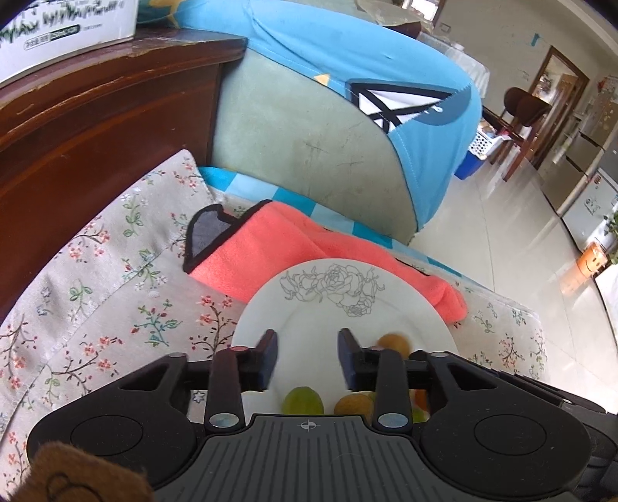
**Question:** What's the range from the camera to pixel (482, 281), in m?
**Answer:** Approximately 0.927 metres

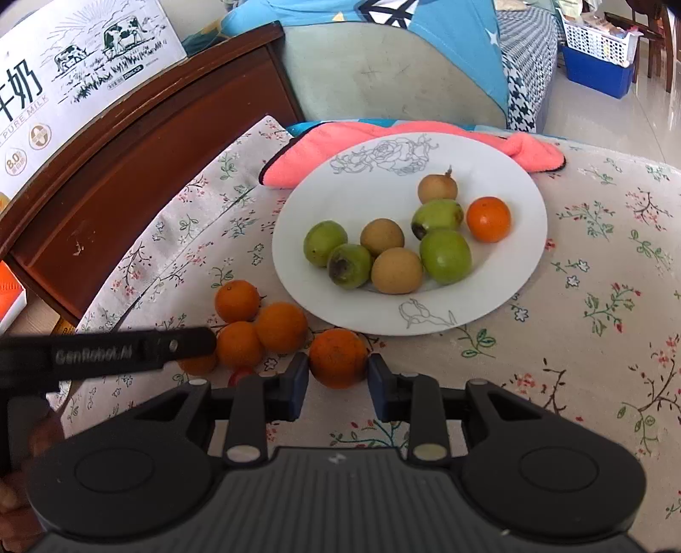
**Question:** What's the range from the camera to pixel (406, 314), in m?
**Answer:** Approximately 0.174 metres

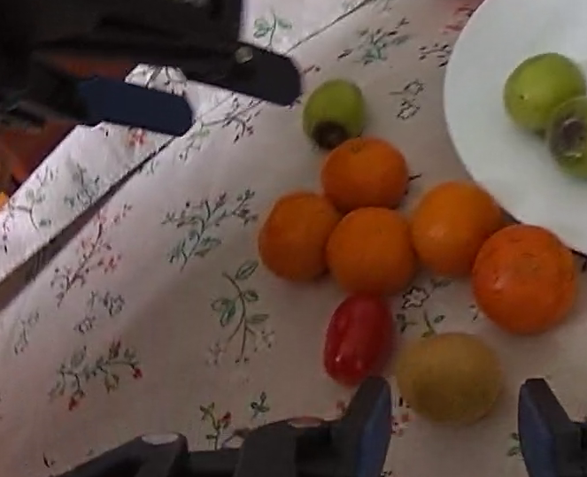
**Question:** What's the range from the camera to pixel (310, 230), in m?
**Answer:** Approximately 0.233 metres

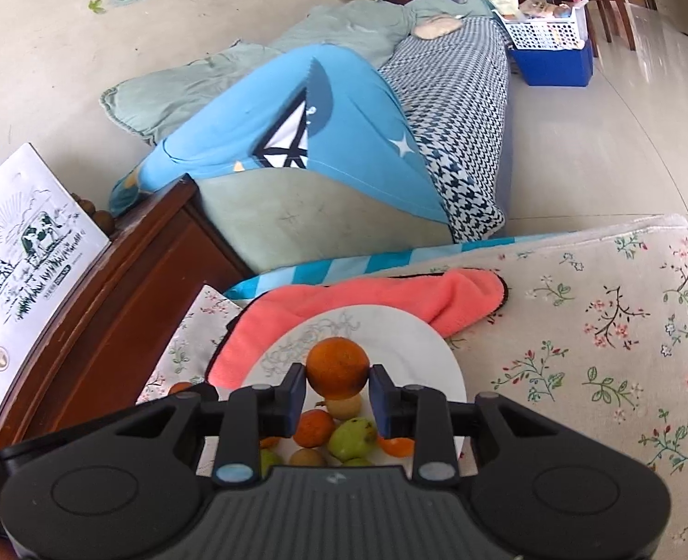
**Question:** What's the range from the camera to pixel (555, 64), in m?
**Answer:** Approximately 1.080 metres

